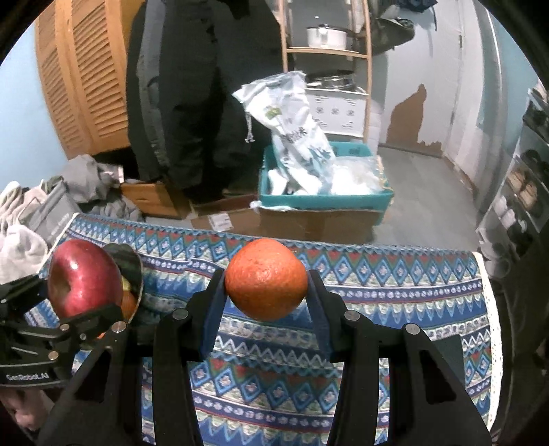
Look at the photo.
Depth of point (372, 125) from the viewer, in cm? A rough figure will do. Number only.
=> 89
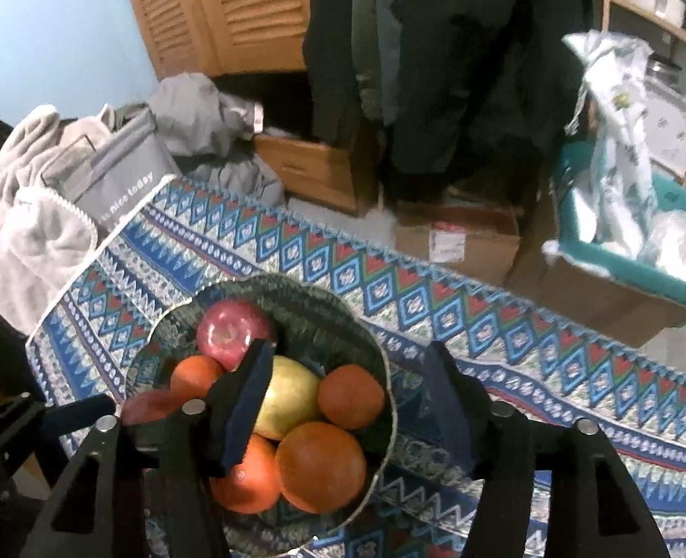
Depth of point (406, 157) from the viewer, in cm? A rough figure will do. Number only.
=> 46
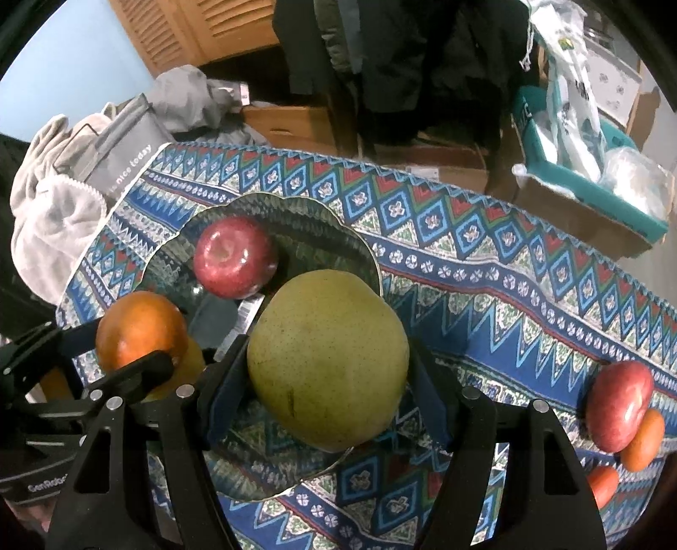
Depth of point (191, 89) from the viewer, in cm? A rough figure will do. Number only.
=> 50
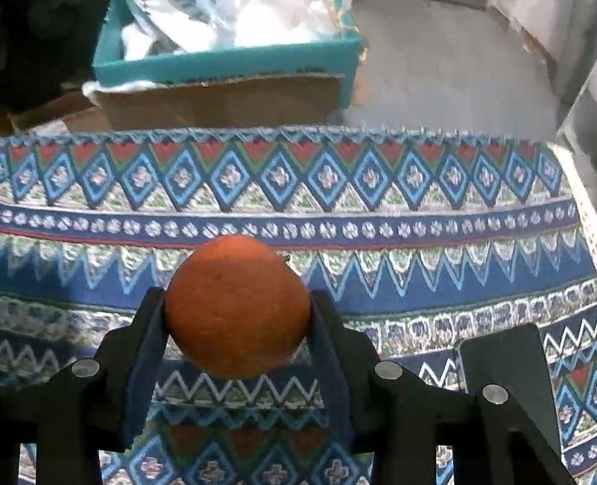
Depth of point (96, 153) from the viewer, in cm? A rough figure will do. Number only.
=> 26
